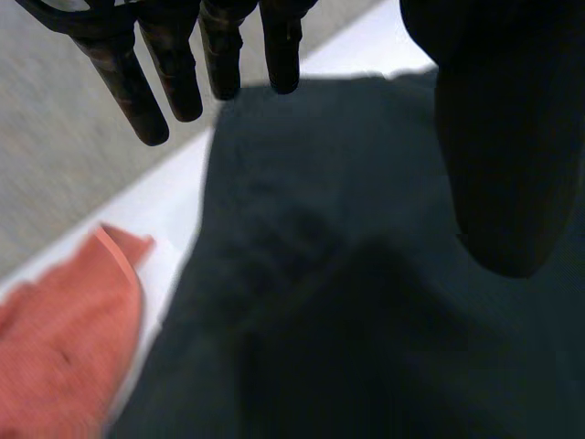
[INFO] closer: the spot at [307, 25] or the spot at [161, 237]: spot at [161, 237]
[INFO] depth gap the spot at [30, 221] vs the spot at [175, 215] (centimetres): 14.1
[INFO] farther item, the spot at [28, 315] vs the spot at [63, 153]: spot at [63, 153]
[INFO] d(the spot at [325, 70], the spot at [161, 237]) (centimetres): 36.9
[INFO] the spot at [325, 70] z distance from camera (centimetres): 56.8
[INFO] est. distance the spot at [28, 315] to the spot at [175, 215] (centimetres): 16.8
